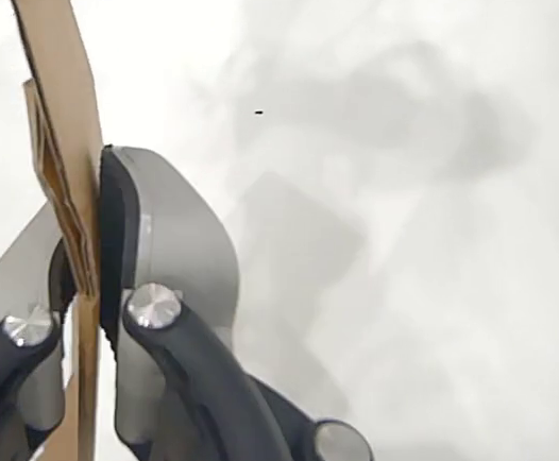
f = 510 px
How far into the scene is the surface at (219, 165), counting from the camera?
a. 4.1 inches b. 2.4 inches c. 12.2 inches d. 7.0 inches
c
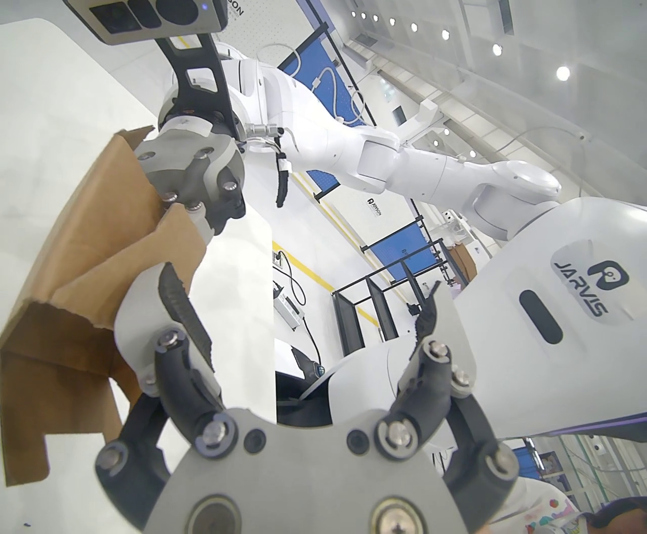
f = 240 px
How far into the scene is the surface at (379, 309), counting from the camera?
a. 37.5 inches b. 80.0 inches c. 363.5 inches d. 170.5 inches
b
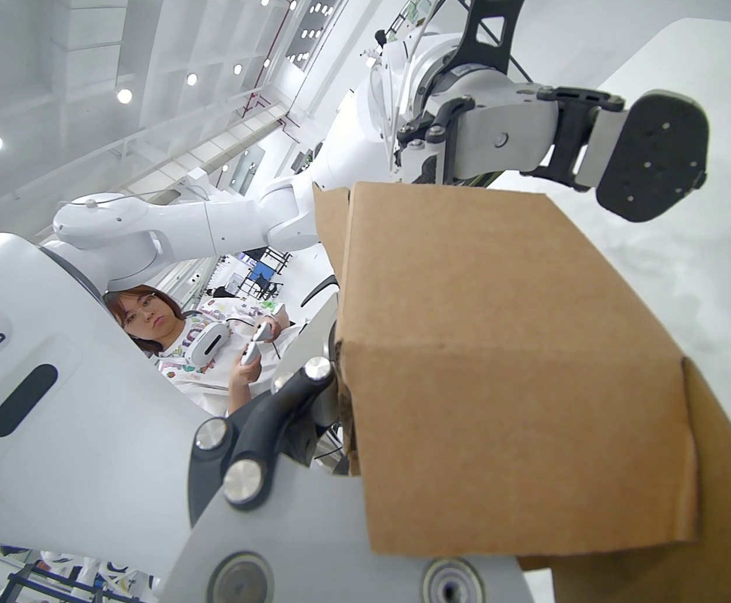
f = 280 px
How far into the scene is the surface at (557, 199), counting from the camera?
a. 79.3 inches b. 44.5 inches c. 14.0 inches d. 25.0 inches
c
